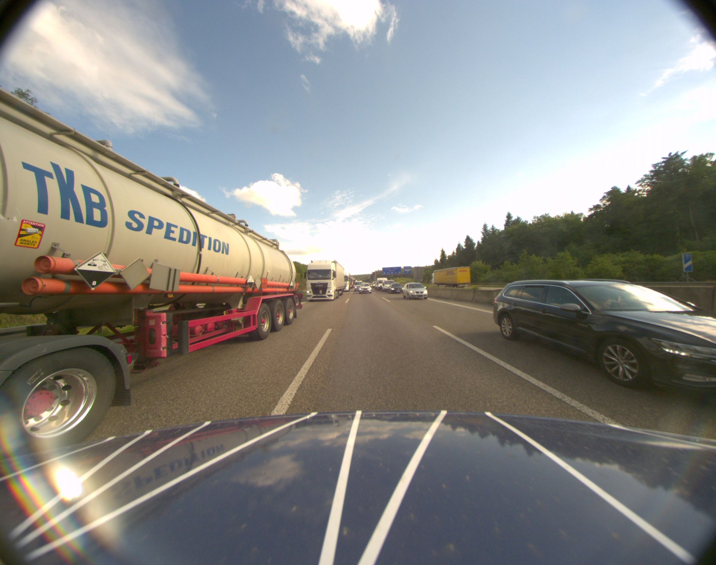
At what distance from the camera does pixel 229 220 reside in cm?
670

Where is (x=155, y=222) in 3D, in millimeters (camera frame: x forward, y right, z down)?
(3821, -3106, -957)

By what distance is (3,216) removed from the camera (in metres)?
2.17

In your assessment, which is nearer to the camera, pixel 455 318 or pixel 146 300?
pixel 146 300

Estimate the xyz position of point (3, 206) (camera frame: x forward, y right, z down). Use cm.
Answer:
(216, -305, -68)

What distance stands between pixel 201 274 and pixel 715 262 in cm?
4499

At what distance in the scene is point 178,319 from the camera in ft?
18.4

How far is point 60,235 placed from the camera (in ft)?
8.42

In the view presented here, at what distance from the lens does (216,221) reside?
649 cm

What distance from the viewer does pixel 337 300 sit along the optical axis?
24.0m

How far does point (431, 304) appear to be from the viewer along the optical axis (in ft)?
57.5

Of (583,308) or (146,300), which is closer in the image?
(146,300)

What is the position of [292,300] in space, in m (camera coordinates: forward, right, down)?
(10.23, -2.70, 0.59)

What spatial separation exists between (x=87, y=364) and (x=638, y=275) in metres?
51.2

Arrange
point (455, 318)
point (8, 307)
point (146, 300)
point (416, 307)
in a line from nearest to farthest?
point (8, 307), point (146, 300), point (455, 318), point (416, 307)

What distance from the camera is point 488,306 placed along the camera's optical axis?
1472cm

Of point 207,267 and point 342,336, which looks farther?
point 342,336

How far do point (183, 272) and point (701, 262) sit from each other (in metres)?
45.4

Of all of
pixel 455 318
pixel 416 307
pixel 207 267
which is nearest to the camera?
pixel 207 267

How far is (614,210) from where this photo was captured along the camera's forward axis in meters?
69.9

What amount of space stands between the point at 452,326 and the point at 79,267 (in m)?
9.07

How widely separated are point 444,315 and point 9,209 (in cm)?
1223

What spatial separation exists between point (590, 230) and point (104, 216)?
100 metres
